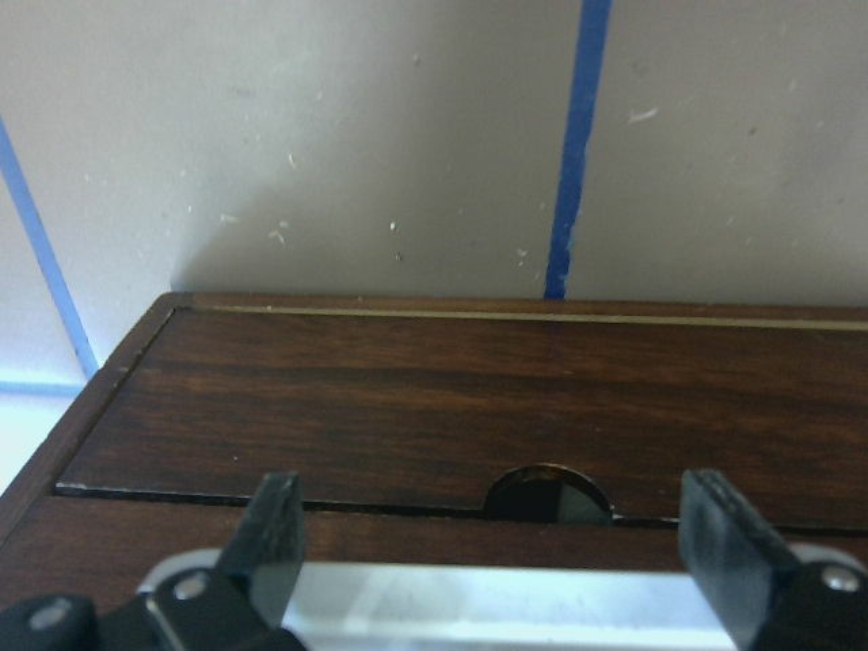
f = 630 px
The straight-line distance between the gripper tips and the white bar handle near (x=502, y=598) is 3.4 cm.
